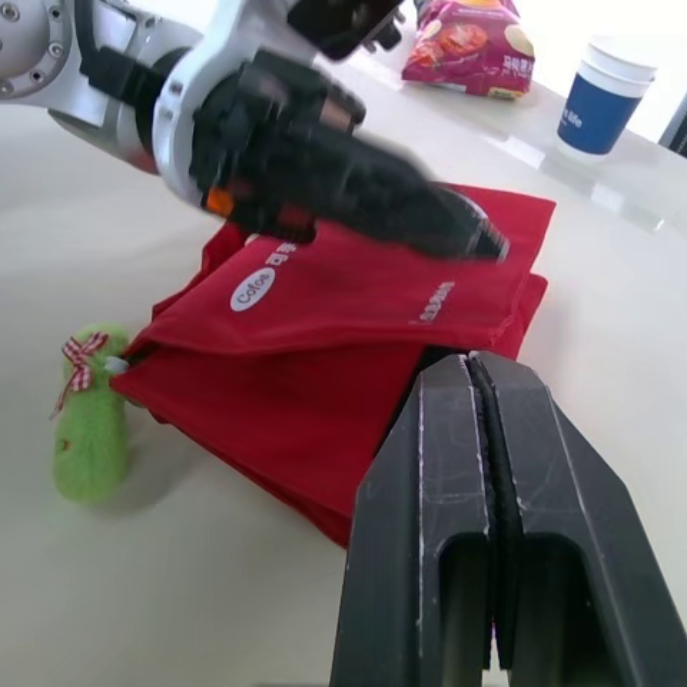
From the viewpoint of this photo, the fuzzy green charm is 21.8 cm away.
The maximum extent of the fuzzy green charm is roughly 7.6 cm.
